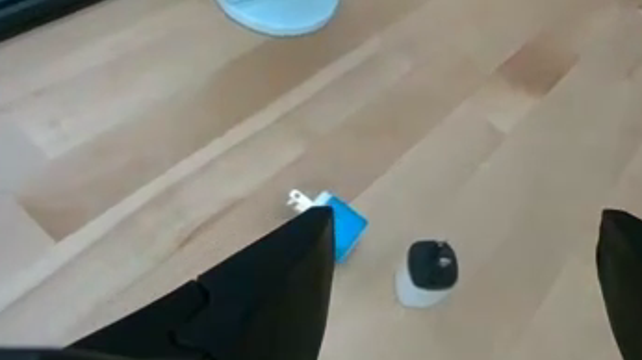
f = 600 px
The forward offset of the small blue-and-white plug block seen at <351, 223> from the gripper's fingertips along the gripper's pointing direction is 226 mm.
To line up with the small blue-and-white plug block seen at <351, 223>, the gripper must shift left.
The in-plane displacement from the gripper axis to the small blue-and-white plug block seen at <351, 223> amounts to 45 mm to the left and 123 mm down.
